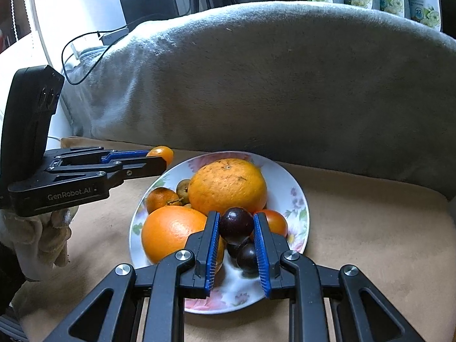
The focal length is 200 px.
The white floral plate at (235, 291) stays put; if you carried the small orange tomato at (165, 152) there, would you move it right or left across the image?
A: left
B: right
B
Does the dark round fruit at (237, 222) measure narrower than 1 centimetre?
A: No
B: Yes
A
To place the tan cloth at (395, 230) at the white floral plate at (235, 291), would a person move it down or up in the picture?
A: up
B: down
B
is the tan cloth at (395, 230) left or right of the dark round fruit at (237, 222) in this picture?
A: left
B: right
B
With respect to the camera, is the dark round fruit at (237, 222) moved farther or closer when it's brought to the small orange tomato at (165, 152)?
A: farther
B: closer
A
